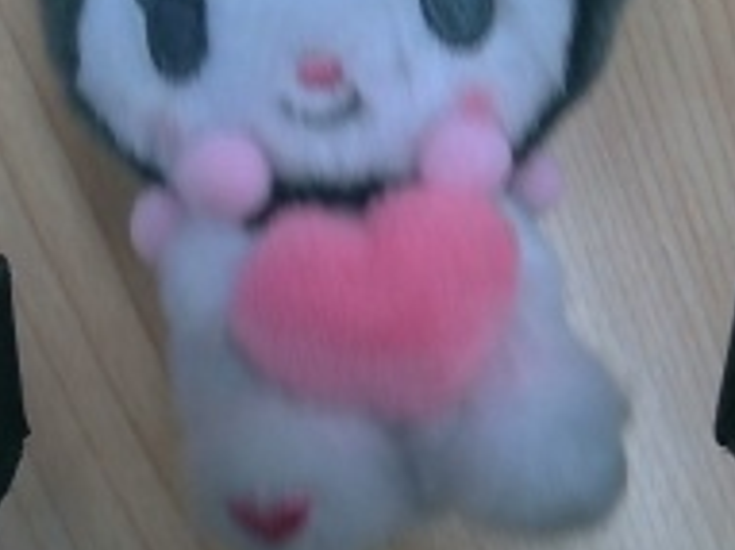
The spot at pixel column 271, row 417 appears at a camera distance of 90 mm.
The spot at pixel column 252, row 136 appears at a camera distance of 90 mm.
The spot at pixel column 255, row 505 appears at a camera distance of 91 mm.
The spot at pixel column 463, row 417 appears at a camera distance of 89 mm.
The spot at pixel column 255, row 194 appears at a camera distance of 88 mm.
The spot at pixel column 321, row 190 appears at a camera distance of 90 mm.
